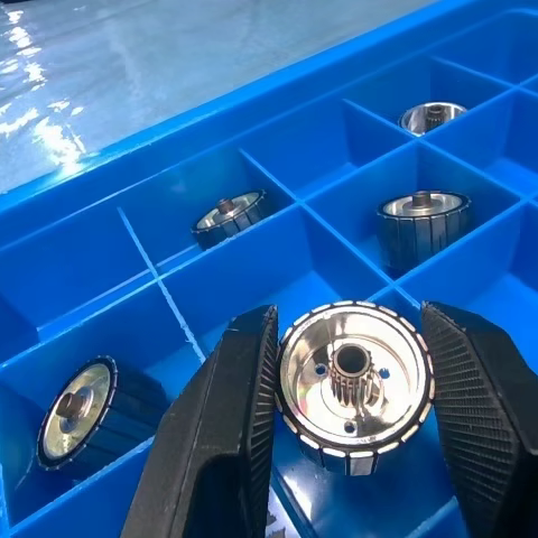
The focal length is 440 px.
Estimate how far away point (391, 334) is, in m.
0.101
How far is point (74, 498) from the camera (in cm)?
9.9
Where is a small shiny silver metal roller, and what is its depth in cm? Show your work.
Location: (354, 385)
Endpoints: (295, 321), (410, 436)
Span in pixels = sqrt((410 - 295)**2 + (436 - 321)**2) = 163 px
Physical span ~ 3.5 cm
Depth = focal length * physical span / span in pixels = 440 * 3.5 / 163 = 9.4 cm
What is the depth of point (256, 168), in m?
0.173
